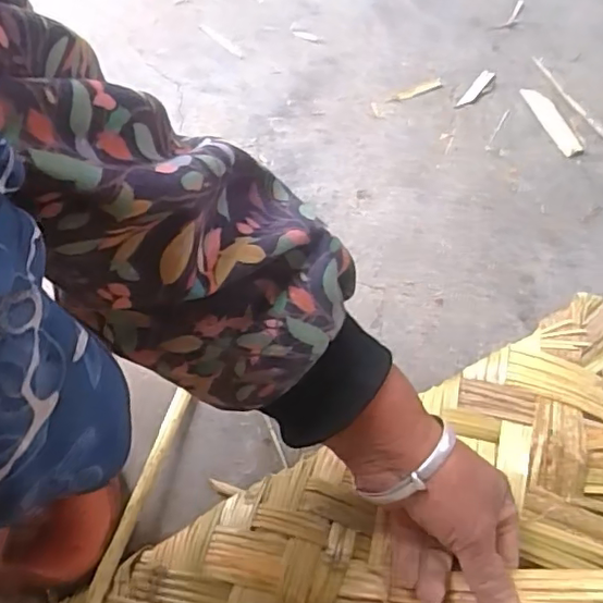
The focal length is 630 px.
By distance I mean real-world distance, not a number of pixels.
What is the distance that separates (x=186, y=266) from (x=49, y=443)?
12.3 centimetres

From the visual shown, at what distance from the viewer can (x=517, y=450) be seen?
1.391 feet

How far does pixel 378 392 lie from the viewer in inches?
12.95

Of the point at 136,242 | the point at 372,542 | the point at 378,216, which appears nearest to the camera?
the point at 136,242

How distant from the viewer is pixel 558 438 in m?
0.42

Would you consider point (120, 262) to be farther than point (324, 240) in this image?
No

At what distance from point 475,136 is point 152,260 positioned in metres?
0.37

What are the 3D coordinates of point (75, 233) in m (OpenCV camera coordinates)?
(-0.086, -0.026, 0.237)

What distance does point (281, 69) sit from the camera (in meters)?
0.56

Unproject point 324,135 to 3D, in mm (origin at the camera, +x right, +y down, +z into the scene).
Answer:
(20, -142, 537)

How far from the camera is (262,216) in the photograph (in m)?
0.30

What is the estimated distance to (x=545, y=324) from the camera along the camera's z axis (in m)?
0.47

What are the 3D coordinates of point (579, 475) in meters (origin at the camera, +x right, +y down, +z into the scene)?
(0.184, 0.115, 0.414)

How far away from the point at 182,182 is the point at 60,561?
284 millimetres

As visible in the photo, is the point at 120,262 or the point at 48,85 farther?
the point at 120,262

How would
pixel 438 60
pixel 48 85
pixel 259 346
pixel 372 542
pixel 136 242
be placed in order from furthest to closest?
pixel 438 60 > pixel 372 542 > pixel 259 346 > pixel 136 242 > pixel 48 85

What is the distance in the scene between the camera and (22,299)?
137mm

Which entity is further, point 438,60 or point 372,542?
point 438,60

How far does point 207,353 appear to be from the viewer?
0.978ft

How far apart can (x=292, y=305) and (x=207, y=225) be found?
2.12 inches

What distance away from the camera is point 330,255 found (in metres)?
0.30

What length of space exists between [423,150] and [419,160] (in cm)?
1.0
